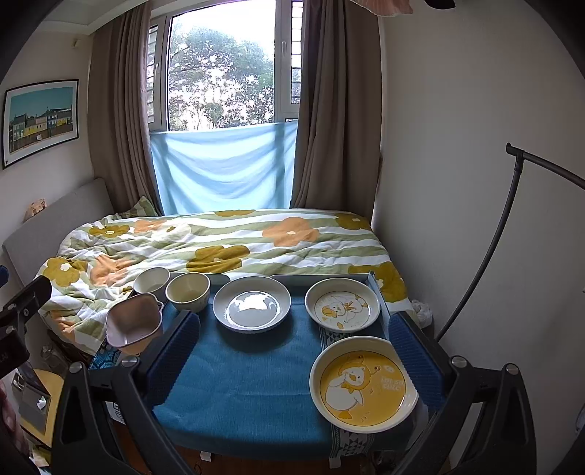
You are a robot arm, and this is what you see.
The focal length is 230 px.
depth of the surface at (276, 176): 161.8 cm
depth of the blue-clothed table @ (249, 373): 36.9 cm
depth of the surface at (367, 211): 149.9 cm
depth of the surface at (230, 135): 144.7 cm
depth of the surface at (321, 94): 113.7 cm
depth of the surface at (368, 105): 115.8 cm
